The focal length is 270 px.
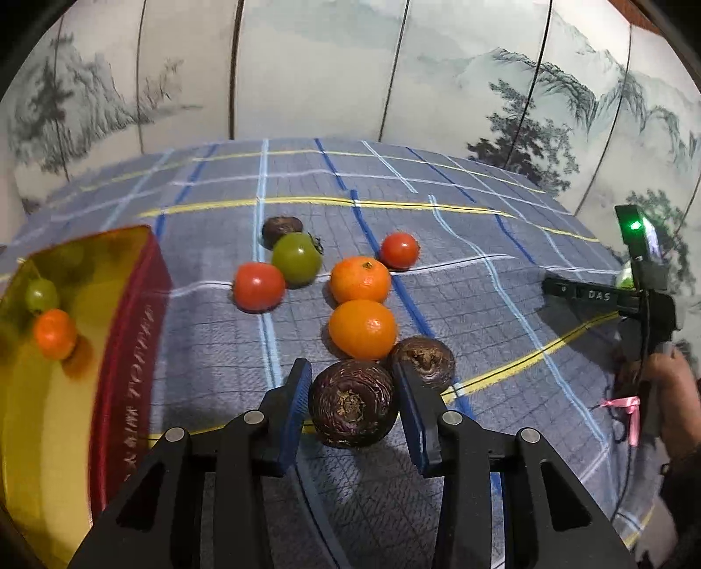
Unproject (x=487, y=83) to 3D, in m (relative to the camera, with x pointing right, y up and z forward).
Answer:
(0.461, 0.725, 0.612)

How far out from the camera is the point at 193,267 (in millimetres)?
191

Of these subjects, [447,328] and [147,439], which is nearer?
[147,439]

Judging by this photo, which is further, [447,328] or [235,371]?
[447,328]

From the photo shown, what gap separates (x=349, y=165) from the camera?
1.287 feet

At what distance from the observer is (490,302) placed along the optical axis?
21.5 centimetres

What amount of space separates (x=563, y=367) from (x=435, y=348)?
14.3 centimetres

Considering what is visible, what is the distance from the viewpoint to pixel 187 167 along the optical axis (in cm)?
33.7

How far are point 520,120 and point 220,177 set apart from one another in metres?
1.004

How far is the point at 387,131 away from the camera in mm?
794

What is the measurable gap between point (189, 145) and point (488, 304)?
1018mm

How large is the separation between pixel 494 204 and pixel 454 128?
0.579 meters

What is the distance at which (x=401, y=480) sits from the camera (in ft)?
0.364

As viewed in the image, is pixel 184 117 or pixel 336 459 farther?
pixel 184 117

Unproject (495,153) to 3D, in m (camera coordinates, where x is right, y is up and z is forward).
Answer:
(0.539, 0.537, 0.803)

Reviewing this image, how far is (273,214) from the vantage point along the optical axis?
0.248 m

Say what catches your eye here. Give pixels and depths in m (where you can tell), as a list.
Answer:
- green fruit (42, 295)
- dark brown water chestnut (351, 402)
- green tomato (297, 258): 0.177 m

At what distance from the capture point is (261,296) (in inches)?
6.30
